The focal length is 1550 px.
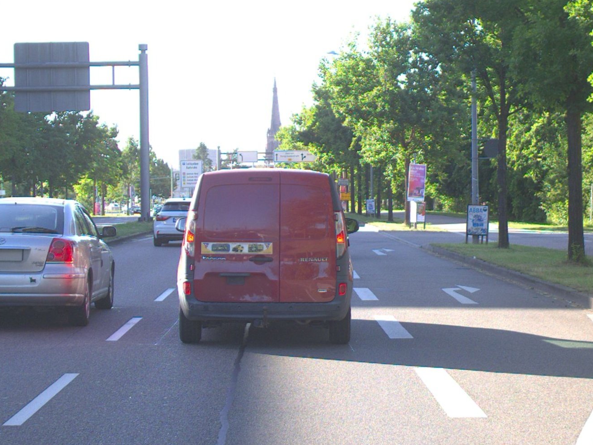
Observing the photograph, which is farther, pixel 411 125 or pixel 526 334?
pixel 411 125

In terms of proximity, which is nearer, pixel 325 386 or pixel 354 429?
pixel 354 429

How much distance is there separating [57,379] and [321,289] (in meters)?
3.04

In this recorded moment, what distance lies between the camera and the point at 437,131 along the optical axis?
67.3 m

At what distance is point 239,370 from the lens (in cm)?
1328

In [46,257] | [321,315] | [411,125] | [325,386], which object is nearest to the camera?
[325,386]

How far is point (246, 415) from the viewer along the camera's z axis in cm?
1067

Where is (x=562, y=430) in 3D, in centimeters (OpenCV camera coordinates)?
(174, 135, 1011)

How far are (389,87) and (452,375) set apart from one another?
178 ft

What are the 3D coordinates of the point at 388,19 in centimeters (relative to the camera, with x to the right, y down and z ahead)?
(420, -916, 7008)

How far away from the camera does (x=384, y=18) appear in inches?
2729

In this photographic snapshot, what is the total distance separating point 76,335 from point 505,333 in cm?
466

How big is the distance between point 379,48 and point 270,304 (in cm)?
5496

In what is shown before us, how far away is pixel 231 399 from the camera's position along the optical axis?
1154cm

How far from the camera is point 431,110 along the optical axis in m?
67.0

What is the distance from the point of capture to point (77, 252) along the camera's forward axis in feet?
53.7

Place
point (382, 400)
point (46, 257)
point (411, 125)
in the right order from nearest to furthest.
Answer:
point (382, 400)
point (46, 257)
point (411, 125)

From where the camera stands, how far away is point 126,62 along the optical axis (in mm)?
66873

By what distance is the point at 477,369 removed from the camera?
13409mm

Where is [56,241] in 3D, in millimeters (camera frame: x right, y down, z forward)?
(-2523, 202, 16293)

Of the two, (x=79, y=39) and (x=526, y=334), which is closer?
(x=526, y=334)

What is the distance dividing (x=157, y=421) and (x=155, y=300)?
11505 millimetres

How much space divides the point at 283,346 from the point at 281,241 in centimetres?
135
